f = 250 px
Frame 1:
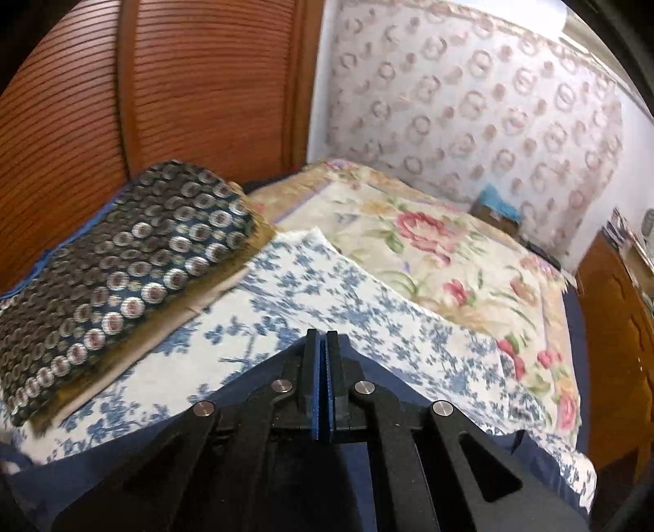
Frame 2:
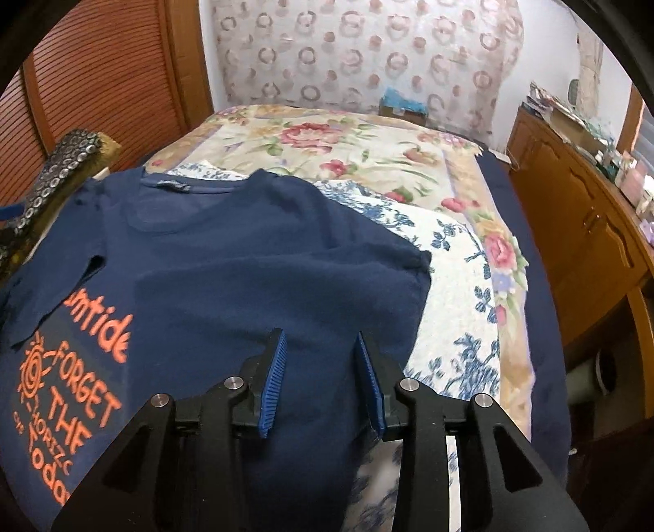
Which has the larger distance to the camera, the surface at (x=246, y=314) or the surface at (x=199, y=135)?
surface at (x=199, y=135)
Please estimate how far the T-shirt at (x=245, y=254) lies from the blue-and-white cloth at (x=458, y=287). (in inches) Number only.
5.9
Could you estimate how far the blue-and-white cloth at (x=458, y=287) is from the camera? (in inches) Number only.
6.3
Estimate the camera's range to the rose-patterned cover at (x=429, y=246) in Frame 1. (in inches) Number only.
33.2
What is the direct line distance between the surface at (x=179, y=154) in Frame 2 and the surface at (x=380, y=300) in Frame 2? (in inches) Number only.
39.8
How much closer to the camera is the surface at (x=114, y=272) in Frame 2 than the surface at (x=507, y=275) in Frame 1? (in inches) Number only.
24.2
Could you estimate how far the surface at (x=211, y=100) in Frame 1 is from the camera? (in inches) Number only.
24.2
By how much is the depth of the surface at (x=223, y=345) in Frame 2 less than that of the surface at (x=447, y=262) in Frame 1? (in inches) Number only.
25.9
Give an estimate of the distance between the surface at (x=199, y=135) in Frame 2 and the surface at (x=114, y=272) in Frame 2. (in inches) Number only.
41.3
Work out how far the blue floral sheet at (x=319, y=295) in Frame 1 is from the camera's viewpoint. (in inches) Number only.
18.6
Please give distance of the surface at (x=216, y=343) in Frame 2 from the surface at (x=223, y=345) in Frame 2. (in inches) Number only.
0.2
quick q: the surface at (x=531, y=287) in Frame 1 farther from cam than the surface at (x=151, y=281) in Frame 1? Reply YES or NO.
YES.
